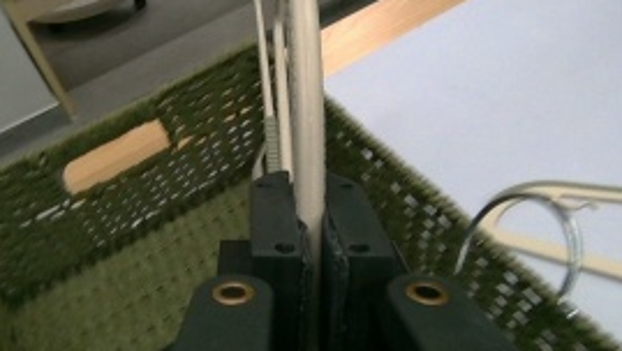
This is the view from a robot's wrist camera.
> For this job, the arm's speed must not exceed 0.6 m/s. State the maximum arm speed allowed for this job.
The maximum arm speed allowed is 0.6 m/s.
> How far off is the green woven basket at (107, 255) from whoever took this picture? Answer in centimetres.
38.3 centimetres
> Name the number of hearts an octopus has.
Three hearts
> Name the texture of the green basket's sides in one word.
Woven
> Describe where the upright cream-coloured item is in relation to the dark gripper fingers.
The cream-coloured item is held between the dark gripper fingers.
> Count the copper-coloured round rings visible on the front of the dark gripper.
There are two copper-coloured rings on the gripper.
> Along the viewing direction, how far away is the surface at (38, 165)? Answer in centimetres.
31.2 centimetres
